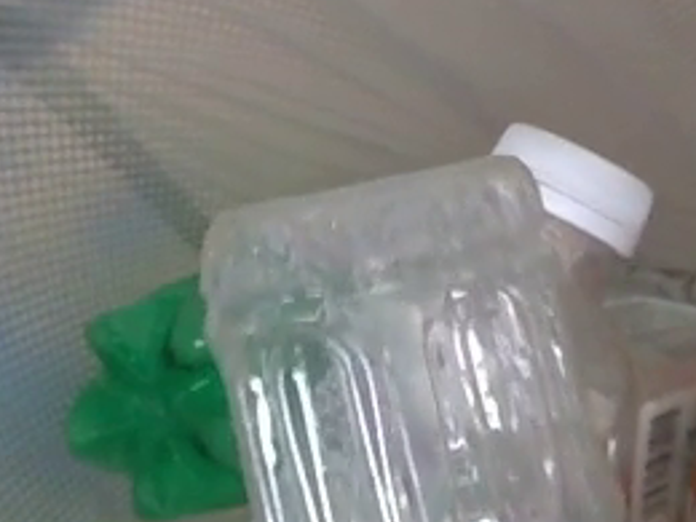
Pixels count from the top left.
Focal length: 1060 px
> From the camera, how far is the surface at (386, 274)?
16.9 cm.
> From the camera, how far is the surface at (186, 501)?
26.4 cm.
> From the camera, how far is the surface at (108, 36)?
23.1 cm.
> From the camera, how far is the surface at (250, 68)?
25.8 cm.
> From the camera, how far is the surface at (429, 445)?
16.5 cm.
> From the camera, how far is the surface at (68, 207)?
25.0 cm.
